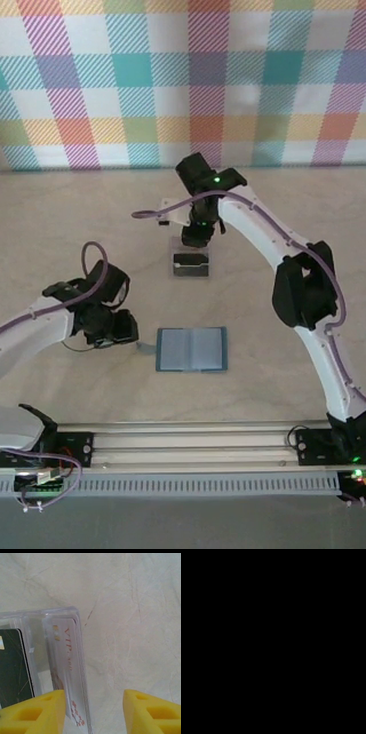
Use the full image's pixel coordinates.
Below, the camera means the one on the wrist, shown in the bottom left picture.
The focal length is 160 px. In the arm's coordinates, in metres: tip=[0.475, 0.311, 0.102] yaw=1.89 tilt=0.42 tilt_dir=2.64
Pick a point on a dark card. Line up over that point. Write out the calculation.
Dark card: at (9, 666)
Spot straight below the gripper: (69, 658)
Error right in the image ~ -0.053 m
Error up in the image ~ 0.009 m (measured in the arm's xy plane; from this camera angle, the point appears below the landing spot)
Image right, in the arm's axes = (cos(yaw), sin(yaw)) = (cos(1.89), sin(1.89)) = (-0.314, 0.949)
Image up, in the arm's axes = (-sin(yaw), cos(yaw)) = (-0.949, -0.314)
Move = error right * image right + error up * image up = -0.053 * (-0.314, 0.949) + 0.009 * (-0.949, -0.314) = (0.008, -0.053) m
Goal = tip + move = (0.475, 0.311) + (0.008, -0.053) = (0.483, 0.258) m
Distance to move = sqrt(0.008**2 + (-0.053)**2) = 0.054 m
Lined up before moving (within 0.02 m)? 0.054 >= 0.02, so no
